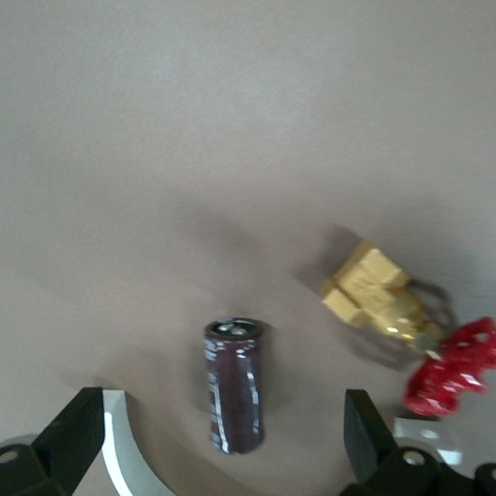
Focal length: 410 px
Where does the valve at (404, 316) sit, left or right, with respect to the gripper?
Right.
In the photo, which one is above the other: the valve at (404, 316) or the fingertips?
The valve at (404, 316).
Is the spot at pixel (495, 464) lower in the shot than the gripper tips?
Yes.
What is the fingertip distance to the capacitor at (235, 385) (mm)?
32 mm.
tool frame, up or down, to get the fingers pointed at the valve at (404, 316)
Up.
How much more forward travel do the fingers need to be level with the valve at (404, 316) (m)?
0.018 m.
